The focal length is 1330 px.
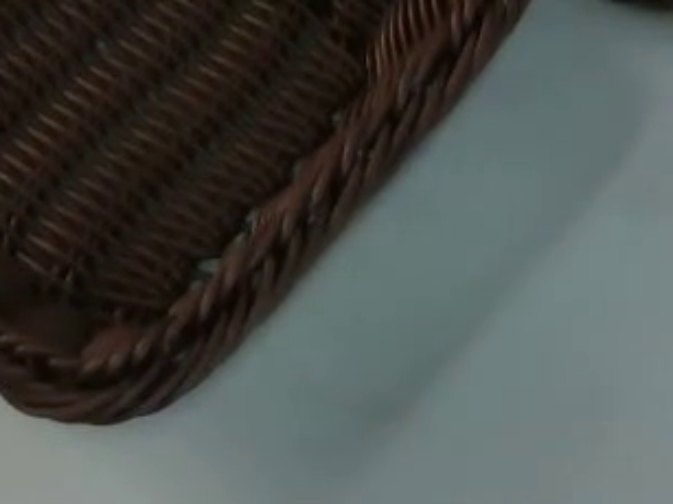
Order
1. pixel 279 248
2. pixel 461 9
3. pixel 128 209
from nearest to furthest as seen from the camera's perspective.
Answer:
pixel 279 248
pixel 461 9
pixel 128 209

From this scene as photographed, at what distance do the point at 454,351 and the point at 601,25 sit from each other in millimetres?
126

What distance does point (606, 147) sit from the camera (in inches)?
16.48

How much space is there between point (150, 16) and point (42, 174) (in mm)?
63

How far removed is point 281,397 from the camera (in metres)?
0.37

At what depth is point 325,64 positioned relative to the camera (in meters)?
0.41

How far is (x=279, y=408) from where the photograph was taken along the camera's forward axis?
0.37m

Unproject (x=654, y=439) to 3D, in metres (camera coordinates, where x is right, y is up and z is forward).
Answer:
(0.088, -0.052, 0.377)

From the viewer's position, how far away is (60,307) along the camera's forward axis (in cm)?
35.9

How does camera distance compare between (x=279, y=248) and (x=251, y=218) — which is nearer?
(x=279, y=248)

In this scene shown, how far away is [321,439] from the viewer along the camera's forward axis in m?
0.37

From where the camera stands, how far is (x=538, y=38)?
43.5 cm

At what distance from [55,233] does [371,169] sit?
9.6 centimetres

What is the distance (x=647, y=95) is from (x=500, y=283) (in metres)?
0.08

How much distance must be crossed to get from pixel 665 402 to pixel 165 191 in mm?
153

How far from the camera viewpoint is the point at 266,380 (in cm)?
37.4

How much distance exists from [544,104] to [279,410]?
132 mm

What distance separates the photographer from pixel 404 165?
409mm

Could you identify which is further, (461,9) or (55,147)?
(55,147)

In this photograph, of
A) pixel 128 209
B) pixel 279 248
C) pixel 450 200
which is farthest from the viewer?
pixel 450 200

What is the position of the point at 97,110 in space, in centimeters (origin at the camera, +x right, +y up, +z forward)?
(-7.0, 4.2, 39.3)

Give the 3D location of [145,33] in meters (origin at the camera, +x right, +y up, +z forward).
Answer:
(-0.058, 0.066, 0.407)

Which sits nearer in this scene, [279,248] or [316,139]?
[279,248]
